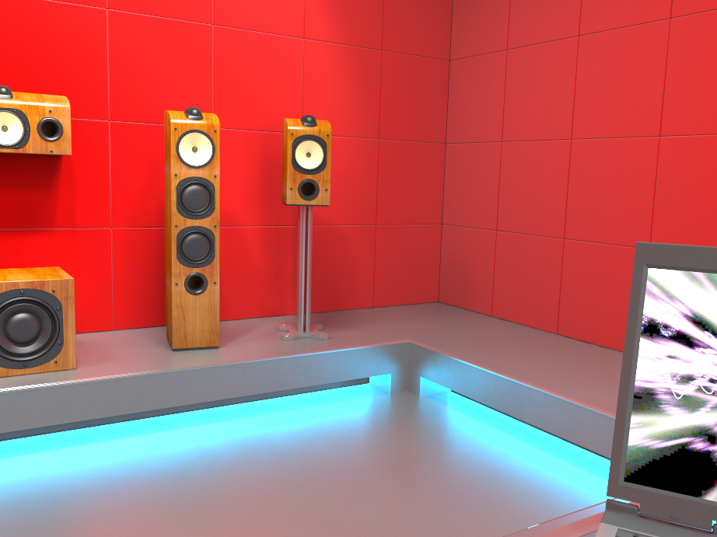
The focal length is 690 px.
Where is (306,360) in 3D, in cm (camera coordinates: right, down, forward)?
(-23, 41, 304)

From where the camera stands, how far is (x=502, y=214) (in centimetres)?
388

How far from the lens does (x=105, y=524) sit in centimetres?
203

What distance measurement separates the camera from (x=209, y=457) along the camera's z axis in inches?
99.1

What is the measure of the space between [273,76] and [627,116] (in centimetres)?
178

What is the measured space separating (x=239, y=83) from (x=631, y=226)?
204 cm

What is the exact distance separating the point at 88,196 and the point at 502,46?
91.4 inches

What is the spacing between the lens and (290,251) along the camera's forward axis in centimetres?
382

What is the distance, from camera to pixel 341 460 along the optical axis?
252 centimetres

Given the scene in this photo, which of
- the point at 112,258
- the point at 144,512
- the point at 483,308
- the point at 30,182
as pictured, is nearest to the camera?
the point at 144,512

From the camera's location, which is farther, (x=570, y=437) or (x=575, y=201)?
(x=575, y=201)

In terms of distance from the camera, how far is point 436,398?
10.7 ft

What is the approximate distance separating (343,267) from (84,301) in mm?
1418

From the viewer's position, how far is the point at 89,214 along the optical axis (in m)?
3.25

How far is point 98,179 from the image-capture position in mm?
3244

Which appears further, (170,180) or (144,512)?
(170,180)

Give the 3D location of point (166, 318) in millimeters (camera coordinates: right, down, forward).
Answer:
(-972, 252, 3498)

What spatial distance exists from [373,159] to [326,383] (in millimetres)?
1488

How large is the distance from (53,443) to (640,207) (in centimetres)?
266

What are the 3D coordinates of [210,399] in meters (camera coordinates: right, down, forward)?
(-0.61, 0.54, 2.83)

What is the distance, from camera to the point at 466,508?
217 centimetres

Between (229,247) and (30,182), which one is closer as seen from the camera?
(30,182)

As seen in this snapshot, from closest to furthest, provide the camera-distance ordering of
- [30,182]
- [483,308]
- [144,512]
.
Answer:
[144,512]
[30,182]
[483,308]
